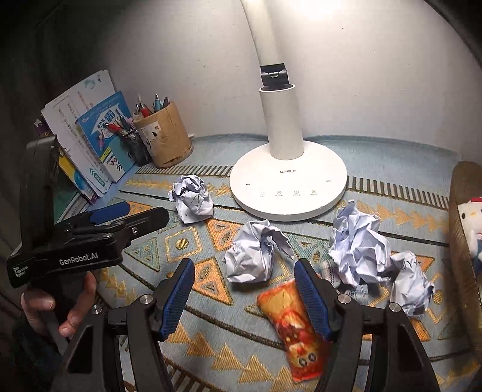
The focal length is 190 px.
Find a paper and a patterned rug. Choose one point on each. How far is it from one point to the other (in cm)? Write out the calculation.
Paper: pixel (248, 260), depth ≈ 13.9 cm
Patterned rug: pixel (223, 345), depth ≈ 13.0 cm
Gap in the image plane ≈ 8.0 cm
Depth gap = 13.9 - 13.0 = 0.9 cm
Distance = √(gap in the image plane² + depth gap²) = √(8.0² + 0.9²) = 8.1 cm
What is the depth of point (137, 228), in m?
0.12
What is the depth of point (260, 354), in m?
0.12
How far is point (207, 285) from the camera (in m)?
0.17
